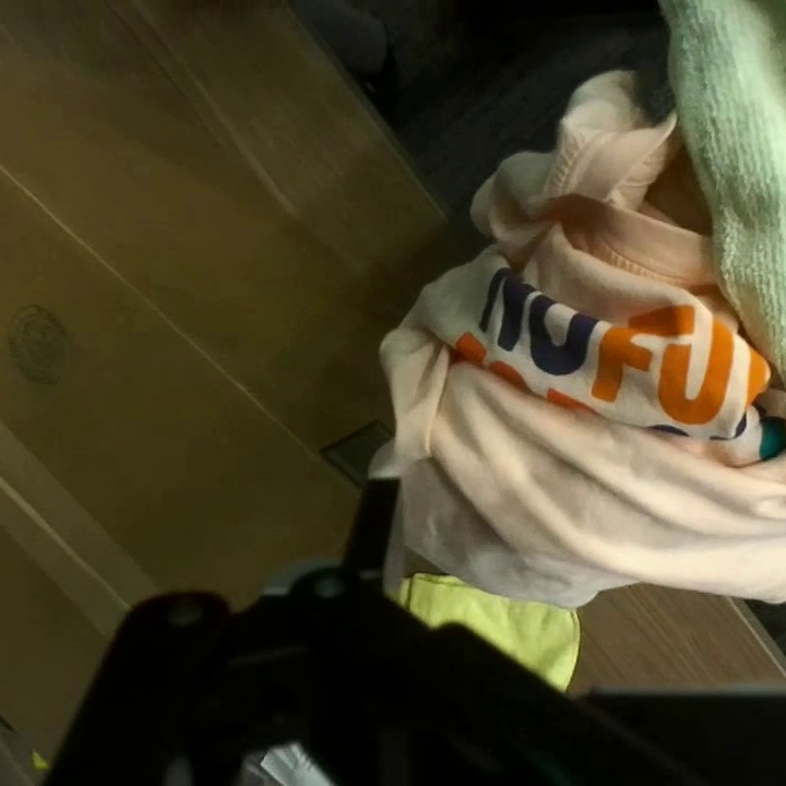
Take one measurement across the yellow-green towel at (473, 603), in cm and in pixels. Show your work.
Actual size: about 16.2 cm
Edges: (416, 575), (577, 655)
Apparent size = sqrt((577 - 416)^2 + (655 - 575)^2) = 180 px
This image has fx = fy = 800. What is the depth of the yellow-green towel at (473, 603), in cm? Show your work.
Depth = focal length * actual size / apparent size = 800 * 16.2 / 180 = 72.0 cm
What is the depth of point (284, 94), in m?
0.702
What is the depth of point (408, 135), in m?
1.452
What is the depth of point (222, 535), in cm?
48.6
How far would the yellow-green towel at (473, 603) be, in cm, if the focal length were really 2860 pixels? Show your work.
Depth = focal length * actual size / apparent size = 2860 * 16.2 / 180 = 257.4 cm
